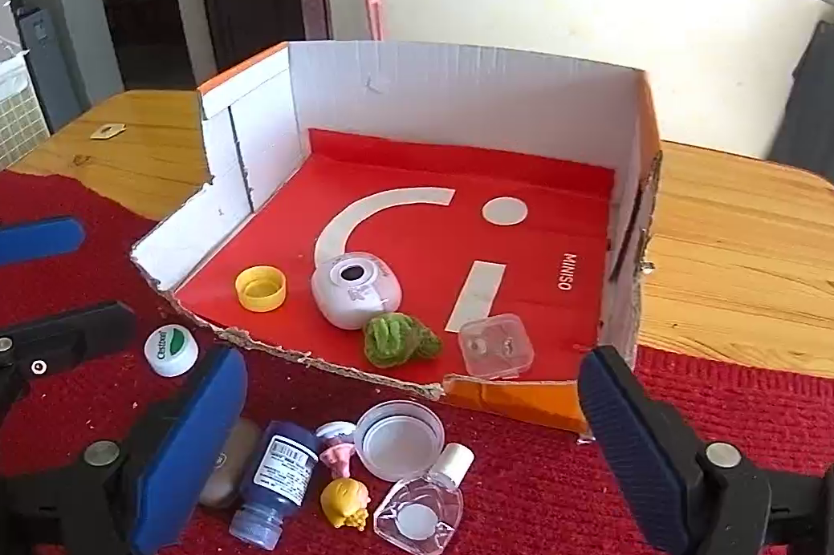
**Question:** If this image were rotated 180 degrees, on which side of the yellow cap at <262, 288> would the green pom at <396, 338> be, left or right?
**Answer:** Left.

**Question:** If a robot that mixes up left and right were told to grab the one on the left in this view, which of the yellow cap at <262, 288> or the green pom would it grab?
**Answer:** The green pom.

